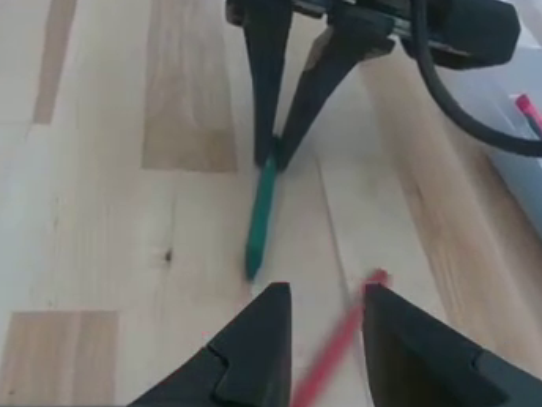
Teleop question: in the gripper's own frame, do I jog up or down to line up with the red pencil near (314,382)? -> down
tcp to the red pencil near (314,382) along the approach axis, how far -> ~6.4 centimetres
